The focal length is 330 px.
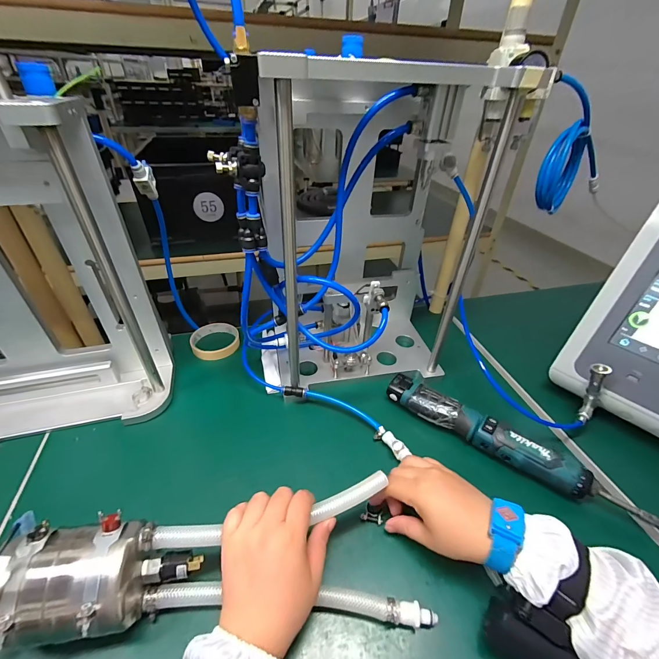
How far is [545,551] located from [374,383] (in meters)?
0.292

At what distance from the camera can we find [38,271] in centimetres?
48.3

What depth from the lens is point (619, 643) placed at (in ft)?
0.812

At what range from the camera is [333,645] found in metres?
0.295

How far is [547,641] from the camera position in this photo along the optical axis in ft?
0.871

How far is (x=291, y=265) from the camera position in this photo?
1.250ft

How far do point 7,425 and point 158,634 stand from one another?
1.163ft

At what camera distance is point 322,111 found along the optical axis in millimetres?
418

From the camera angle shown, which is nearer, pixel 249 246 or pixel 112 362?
pixel 249 246

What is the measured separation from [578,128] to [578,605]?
0.594 m

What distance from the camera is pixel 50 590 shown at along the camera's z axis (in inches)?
9.99

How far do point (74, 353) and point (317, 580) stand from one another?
443 millimetres

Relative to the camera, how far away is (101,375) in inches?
19.11

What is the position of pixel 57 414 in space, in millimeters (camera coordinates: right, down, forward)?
(-388, 121, 467)

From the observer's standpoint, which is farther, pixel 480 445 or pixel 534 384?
pixel 534 384

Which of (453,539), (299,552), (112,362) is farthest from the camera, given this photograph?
(112,362)

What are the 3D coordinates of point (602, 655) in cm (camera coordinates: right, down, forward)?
(21.1, 25.2, 25.4)

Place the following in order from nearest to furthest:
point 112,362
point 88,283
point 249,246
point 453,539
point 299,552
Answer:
point 299,552 → point 453,539 → point 249,246 → point 88,283 → point 112,362

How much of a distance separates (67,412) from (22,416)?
54 millimetres

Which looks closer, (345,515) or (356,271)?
(345,515)

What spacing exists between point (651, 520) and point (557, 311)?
1.022 ft

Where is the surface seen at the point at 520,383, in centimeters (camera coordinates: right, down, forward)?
(33.5, 9.5, 57.4)

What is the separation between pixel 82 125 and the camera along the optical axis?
324mm
